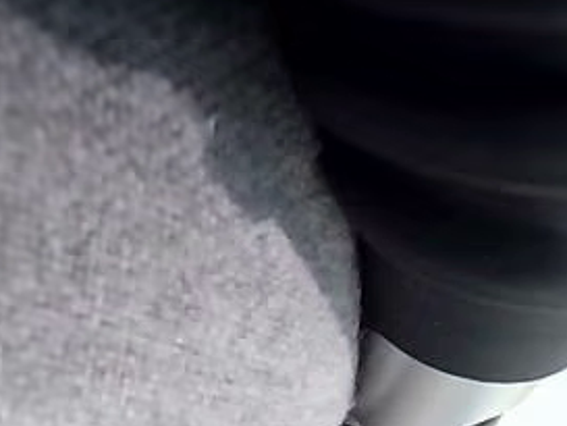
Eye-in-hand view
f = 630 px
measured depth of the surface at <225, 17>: 7cm
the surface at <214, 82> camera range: 7cm
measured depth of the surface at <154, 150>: 6cm
